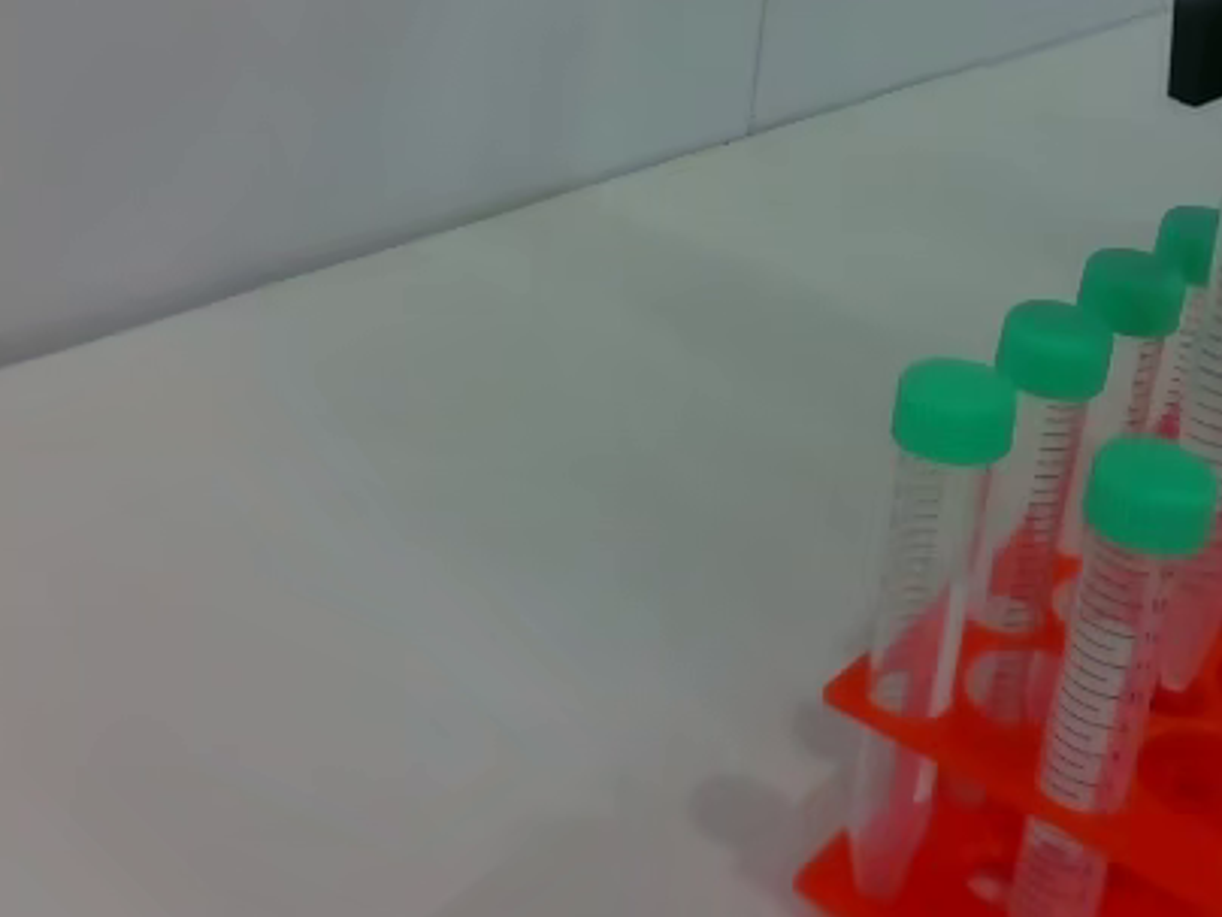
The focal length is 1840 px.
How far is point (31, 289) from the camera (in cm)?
51.6
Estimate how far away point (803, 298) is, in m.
0.618
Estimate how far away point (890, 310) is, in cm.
61.9
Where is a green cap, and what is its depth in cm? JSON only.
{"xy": [1150, 488], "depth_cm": 29.5}
